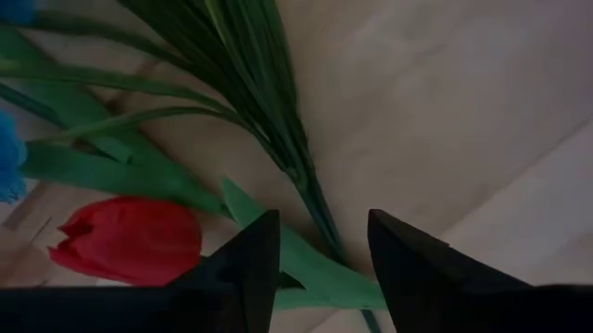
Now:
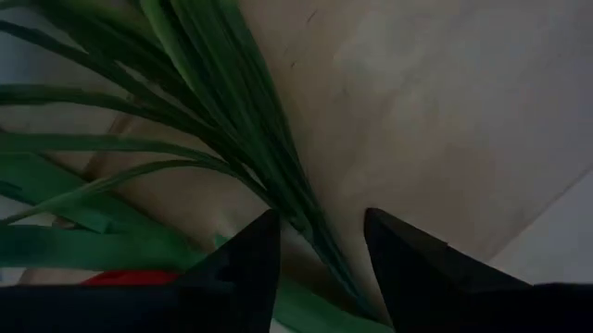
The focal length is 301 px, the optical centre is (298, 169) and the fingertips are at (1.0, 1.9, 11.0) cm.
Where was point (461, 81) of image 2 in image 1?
[456, 71]
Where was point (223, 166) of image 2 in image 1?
[237, 118]
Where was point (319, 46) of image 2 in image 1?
[343, 23]
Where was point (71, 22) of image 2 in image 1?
out of view
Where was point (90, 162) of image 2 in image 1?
[116, 95]
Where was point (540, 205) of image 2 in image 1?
[504, 180]
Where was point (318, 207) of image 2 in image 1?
[312, 163]
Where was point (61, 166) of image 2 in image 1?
[90, 93]
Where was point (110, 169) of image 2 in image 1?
[135, 103]
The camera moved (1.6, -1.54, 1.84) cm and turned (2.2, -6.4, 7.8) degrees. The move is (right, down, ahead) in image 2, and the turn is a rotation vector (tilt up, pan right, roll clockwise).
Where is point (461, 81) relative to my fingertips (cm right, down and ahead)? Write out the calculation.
In image 1: (456, 71)
Lens distortion: small
With the camera's turn undone = (456, 71) rotated by (-2.2, 6.4, -7.8) degrees = (484, 54)
Parallax in y = 54 - 81 = -27 px
Pixels from centre = 54 - 169 = -115 px
Depth = (focal length * move down - pixels from centre * move ahead) / parallax = (301 * (-1.54) - (-115) * 1.84) / (-27) = (-463.54 - (-211.6)) / (-27) = -251.94 / (-27) = 9.3 cm
Right of the camera = (x - centre x) * depth / focal length = (461 - 298) * 9.3 / 301 = 5.0 cm
Down from the camera = (y - centre y) * depth / focal length = (81 - 169) * 9.3 / 301 = -2.7 cm
Offset = (right, down, depth) - fingertips = (5.0, -2.7, 9.3) - (1.0, 1.9, 11.0) = (4.0, -4.6, -1.7) cm
Is that point where the fingertips would close? no
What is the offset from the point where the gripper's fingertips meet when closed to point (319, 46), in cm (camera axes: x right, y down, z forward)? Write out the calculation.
In image 1: (343, 23)
Lens distortion: small
With the camera's turn undone = (343, 23) rotated by (-2.2, 6.4, -7.8) degrees = (357, 27)
Parallax in x = 357 - 319 = 38 px
Pixels from centre = 357 - 298 = 59 px
Depth = (focal length * move right - pixels from centre * move ahead) / parallax = (301 * 1.6 - 59 * 1.84) / 38 = (481.6 - 108.56) / 38 = 373.04 / 38 = 9.8 cm
Right of the camera = (x - centre x) * depth / focal length = (319 - 298) * 9.8 / 301 = 0.7 cm
Down from the camera = (y - centre y) * depth / focal length = (46 - 169) * 9.8 / 301 = -4.0 cm
Offset = (right, down, depth) - fingertips = (0.7, -4.0, 9.8) - (1.0, 1.9, 11.0) = (-0.3, -5.9, -1.2) cm
Is that point where the fingertips would close? no
